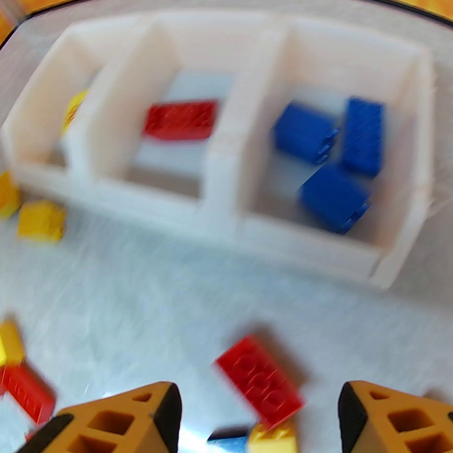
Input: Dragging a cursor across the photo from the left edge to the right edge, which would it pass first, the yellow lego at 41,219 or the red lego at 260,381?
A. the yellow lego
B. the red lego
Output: A. the yellow lego
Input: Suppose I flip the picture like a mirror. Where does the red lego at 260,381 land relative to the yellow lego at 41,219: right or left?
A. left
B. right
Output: A. left
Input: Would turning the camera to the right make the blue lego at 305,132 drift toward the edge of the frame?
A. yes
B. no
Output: B. no
